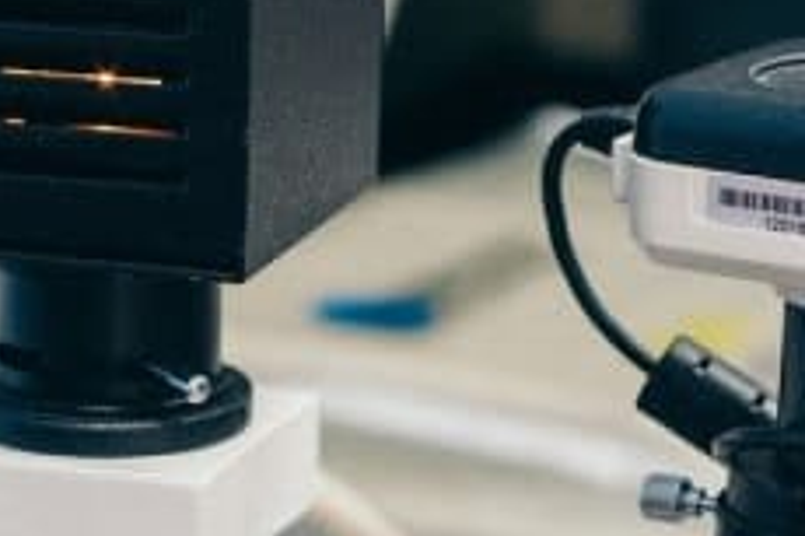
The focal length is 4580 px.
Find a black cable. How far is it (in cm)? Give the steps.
Location: (561, 229)
Edges: (572, 120), (642, 373)
Span in pixels = sqrt((642 - 572)^2 + (373 - 120)^2) = 263 px
Real span: about 4.7 cm
Depth = focal length * real span / span in pixels = 4580 * 4.7 / 263 = 81.8 cm
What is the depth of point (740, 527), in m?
0.78
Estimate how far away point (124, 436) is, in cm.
80.6
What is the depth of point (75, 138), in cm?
77.0
